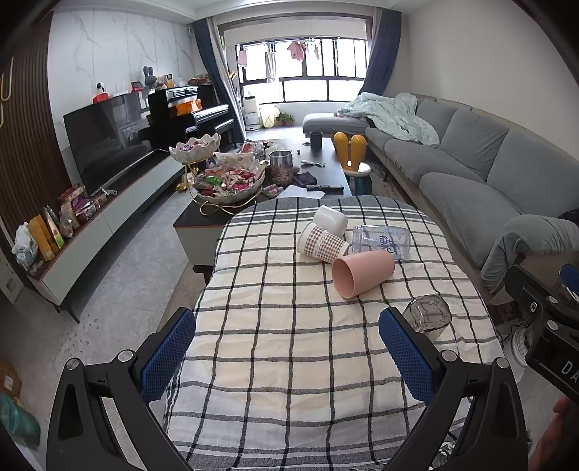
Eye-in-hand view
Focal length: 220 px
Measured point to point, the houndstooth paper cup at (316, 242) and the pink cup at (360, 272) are 4 inches apart.
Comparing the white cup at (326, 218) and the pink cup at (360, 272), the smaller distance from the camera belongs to the pink cup.
